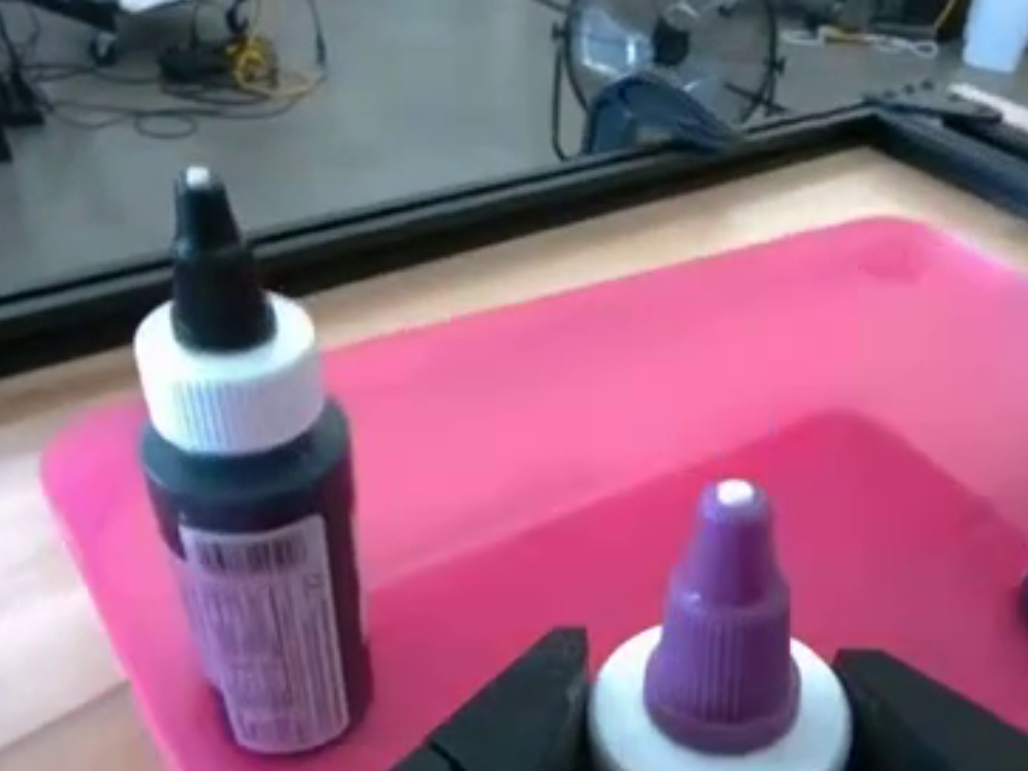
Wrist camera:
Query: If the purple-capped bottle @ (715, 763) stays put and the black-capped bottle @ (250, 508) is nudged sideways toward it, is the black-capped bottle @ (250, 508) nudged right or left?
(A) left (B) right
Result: B
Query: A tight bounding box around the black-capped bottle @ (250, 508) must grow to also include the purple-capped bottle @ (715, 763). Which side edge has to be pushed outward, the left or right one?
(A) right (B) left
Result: A
